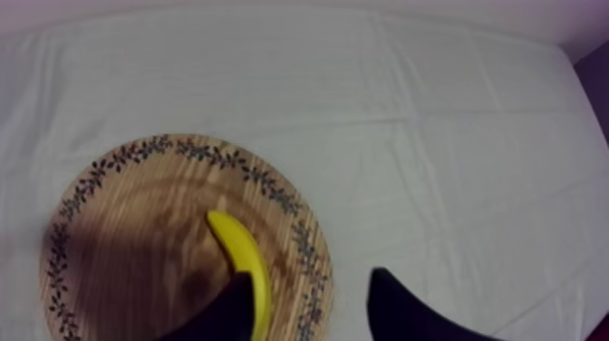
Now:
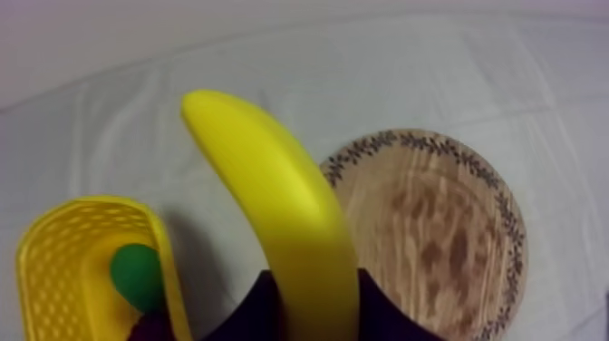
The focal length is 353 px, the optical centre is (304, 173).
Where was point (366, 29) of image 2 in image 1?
[181, 14]
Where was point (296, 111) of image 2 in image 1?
[75, 106]
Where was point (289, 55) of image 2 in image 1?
[86, 42]
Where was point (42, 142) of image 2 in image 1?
out of view
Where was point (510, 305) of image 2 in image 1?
out of view
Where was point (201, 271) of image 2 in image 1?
out of view
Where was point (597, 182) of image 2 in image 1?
[451, 214]
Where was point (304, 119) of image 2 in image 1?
[80, 115]
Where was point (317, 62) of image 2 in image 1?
[112, 50]
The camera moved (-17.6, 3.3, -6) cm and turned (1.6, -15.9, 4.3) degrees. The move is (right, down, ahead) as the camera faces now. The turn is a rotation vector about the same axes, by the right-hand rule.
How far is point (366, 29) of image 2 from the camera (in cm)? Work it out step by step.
In image 1: (181, 14)
Lens distortion: too large to triangulate
Depth ≈ 56.9 cm
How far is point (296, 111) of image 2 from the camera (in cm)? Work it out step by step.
In image 1: (75, 106)
Lens distortion: too large to triangulate
Depth ≈ 50.6 cm
